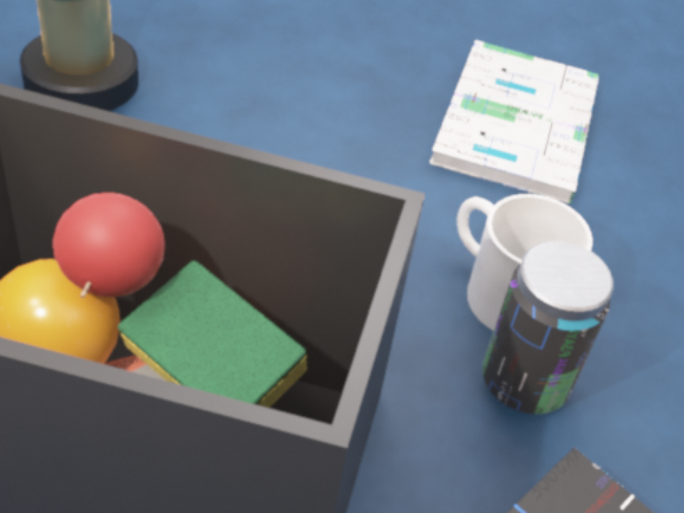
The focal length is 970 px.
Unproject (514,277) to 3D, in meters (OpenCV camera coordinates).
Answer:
(0.130, 0.016, 0.725)

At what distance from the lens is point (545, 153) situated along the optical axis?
98.8 cm

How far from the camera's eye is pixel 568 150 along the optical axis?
99.6 cm

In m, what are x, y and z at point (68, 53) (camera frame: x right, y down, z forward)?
(-0.260, -0.194, 0.947)

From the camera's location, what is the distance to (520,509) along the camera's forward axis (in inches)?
25.74

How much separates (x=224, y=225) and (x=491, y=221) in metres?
0.26

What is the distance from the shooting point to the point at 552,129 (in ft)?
3.34

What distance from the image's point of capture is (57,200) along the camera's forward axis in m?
0.70

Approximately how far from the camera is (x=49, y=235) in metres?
0.73

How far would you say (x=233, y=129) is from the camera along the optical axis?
0.99m

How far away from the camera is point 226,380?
0.60m

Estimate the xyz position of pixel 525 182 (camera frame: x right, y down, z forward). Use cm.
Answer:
(18.5, -7.5, 96.6)

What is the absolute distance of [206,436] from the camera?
508 millimetres
